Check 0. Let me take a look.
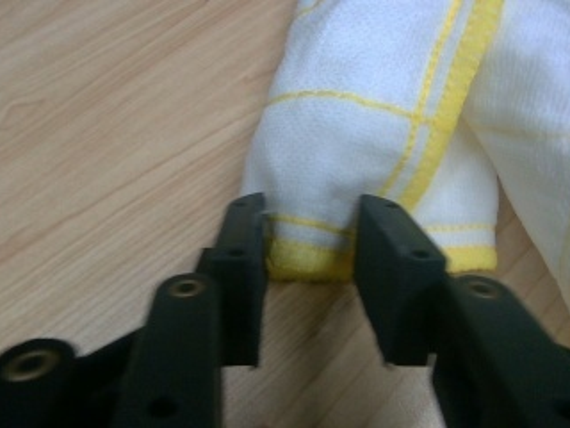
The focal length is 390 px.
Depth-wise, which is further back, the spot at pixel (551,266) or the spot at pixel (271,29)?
spot at pixel (271,29)
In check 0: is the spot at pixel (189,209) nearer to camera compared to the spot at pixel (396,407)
Nope
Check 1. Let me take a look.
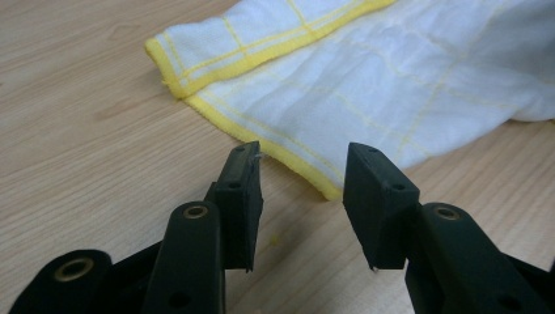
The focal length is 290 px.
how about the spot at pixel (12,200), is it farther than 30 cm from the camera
Nope
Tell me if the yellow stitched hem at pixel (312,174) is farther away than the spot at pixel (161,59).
Nope
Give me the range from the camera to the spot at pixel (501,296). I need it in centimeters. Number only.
4.8
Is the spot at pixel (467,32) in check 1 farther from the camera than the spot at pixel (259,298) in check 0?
Yep
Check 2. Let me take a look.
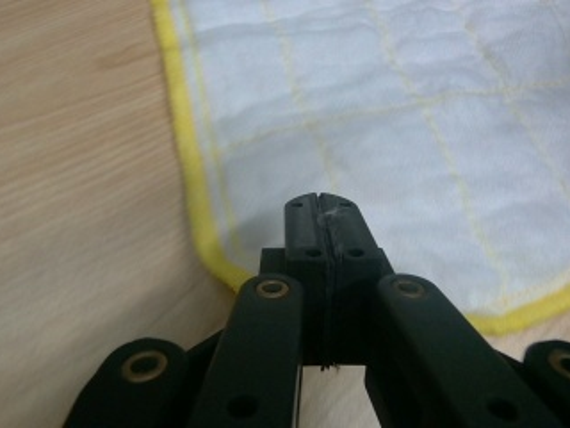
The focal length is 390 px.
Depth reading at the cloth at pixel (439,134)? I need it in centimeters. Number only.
15.5
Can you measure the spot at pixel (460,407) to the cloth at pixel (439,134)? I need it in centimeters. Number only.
12.8
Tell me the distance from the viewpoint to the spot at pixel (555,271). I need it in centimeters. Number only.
13.8
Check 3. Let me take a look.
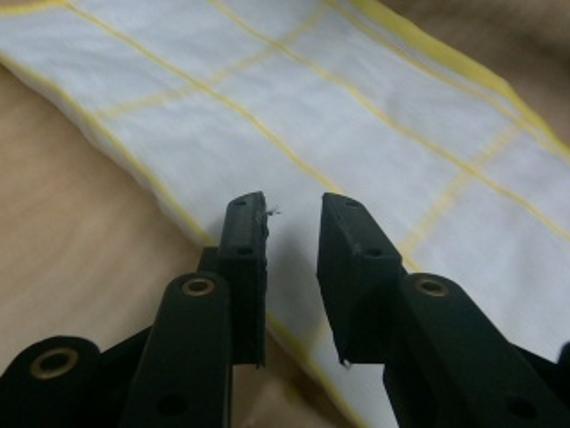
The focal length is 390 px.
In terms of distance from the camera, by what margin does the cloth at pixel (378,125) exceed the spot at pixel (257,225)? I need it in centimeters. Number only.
7.6
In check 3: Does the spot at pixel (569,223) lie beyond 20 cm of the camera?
Nope
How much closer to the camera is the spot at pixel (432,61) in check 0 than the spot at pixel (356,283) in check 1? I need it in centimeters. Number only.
2.1
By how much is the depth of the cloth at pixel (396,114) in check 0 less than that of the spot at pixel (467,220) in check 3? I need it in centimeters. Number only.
4.6
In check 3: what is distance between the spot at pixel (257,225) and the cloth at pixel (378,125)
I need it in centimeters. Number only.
9.6
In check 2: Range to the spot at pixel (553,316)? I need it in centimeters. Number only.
13.1
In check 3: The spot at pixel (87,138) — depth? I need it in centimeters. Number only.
13.7
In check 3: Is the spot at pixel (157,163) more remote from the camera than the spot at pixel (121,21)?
Nope
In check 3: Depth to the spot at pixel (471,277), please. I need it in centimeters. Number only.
13.2
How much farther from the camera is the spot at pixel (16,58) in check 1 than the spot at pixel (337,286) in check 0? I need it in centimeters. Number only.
5.9
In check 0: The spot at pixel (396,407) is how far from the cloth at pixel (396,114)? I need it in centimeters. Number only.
7.5
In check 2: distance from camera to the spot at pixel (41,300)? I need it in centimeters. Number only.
11.2
